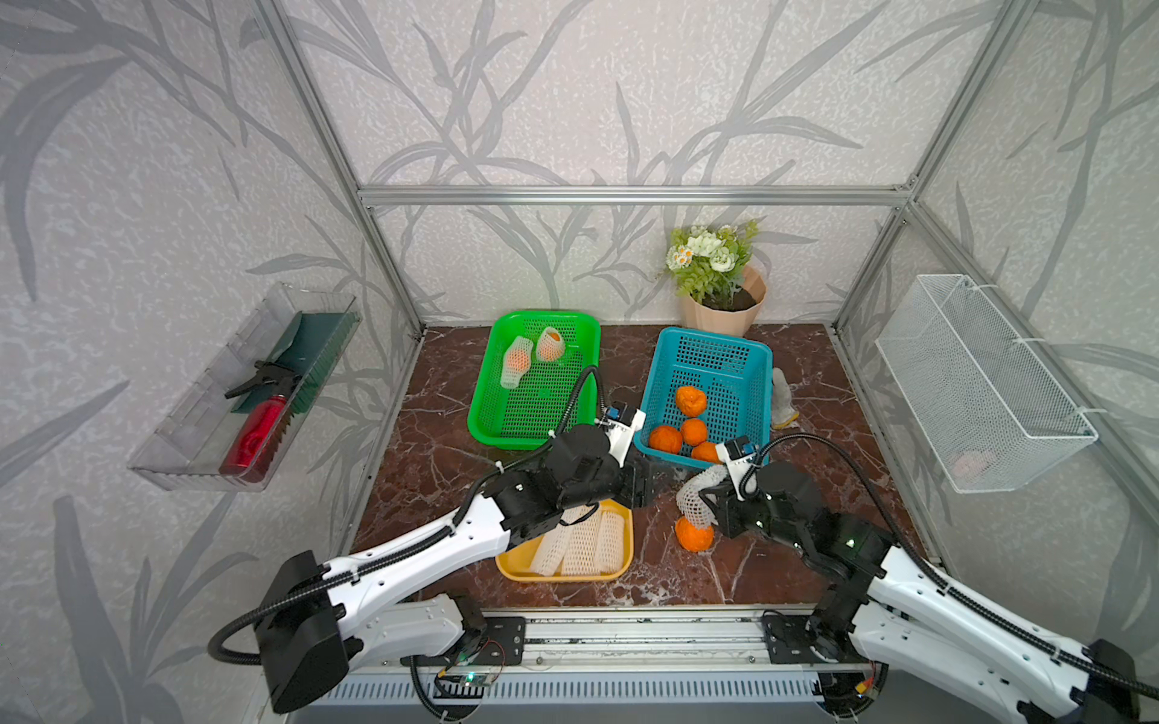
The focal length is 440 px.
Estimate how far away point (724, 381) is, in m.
1.111
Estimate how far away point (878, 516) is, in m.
0.557
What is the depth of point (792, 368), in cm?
113.9
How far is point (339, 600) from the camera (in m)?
0.413
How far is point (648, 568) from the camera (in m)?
0.830
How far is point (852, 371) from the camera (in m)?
1.172
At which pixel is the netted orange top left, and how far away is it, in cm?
(518, 355), 106.9 cm
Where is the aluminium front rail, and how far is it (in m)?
(552, 641), 0.761 m
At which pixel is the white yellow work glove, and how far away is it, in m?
(785, 413), 1.040 m
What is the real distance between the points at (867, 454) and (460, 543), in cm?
88.3
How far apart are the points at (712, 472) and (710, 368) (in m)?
0.407
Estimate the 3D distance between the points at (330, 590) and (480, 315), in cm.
91.8
